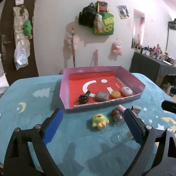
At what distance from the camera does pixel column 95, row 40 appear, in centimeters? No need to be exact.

120 centimeters

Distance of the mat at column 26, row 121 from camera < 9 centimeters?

No

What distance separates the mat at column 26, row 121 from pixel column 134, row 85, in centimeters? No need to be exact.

47 centimeters

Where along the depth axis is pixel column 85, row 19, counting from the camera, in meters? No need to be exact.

0.86 meters

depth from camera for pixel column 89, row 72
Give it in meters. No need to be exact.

0.44 meters

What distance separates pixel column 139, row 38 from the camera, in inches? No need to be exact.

48 inches

